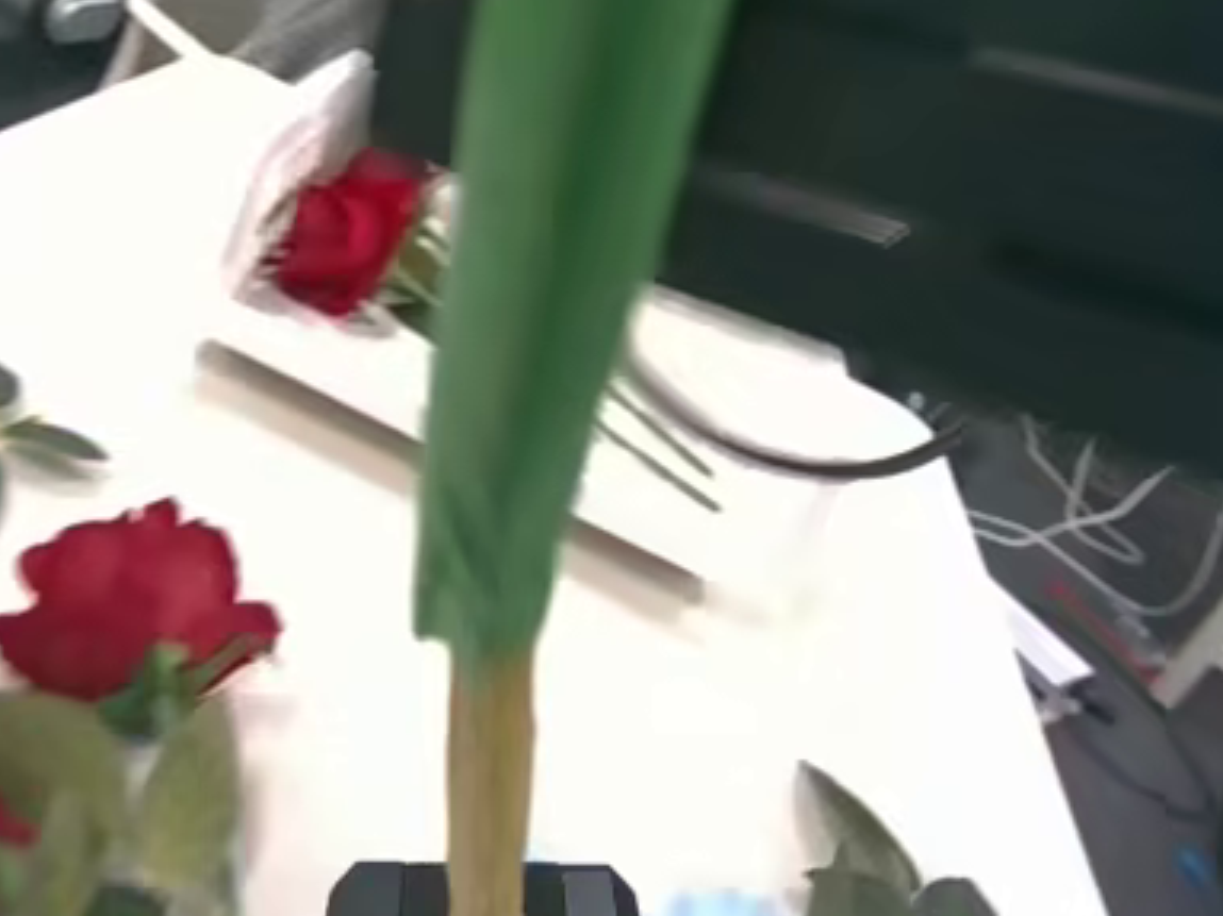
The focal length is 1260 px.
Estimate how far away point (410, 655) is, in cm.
53.5
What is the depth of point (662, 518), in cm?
66.3
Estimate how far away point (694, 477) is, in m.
0.781
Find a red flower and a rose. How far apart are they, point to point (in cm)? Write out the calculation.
Red flower: at (94, 611), depth ≈ 40.6 cm
Rose: at (343, 244), depth ≈ 72.7 cm
Offset across the image ≈ 13.5 cm
Depth offset = 72.7 - 40.6 = 32.1 cm
Total distance = sqrt(offset across the image^2 + depth offset^2) = sqrt(13.5^2 + 32.1^2) = 34.8 cm
